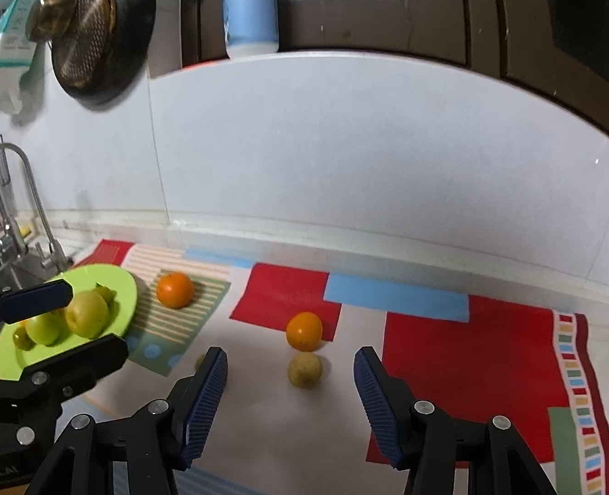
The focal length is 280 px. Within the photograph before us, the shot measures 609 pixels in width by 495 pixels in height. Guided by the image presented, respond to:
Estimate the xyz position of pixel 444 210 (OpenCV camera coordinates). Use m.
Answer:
(0.144, -0.041, 0.265)

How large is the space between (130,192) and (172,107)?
15.4 centimetres

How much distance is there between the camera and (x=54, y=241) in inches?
13.32

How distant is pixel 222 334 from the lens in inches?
9.79

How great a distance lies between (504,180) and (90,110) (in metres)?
0.55

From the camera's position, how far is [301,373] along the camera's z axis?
0.633 ft

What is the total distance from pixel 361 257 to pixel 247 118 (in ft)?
0.63

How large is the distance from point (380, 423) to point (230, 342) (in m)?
0.19

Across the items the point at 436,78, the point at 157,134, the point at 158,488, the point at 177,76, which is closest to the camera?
the point at 158,488

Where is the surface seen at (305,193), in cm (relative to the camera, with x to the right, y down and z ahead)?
(0.1, -5.8, 29.9)

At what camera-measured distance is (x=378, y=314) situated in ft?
0.87

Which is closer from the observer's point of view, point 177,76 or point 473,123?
point 473,123

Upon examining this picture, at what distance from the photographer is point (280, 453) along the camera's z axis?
0.15 meters

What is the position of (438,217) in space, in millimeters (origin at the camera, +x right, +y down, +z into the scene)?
(140, -34, 270)

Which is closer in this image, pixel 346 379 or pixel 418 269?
pixel 346 379

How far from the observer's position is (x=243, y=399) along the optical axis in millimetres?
189

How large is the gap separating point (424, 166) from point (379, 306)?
0.15 m

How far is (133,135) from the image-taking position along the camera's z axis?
1.016ft

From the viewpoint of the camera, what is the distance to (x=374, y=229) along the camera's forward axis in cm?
29.8

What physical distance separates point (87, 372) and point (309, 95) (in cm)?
27.3

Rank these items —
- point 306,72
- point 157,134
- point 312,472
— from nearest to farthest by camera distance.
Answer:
point 312,472 < point 306,72 < point 157,134

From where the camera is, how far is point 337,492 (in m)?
0.13

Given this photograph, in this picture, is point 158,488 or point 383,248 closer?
point 158,488
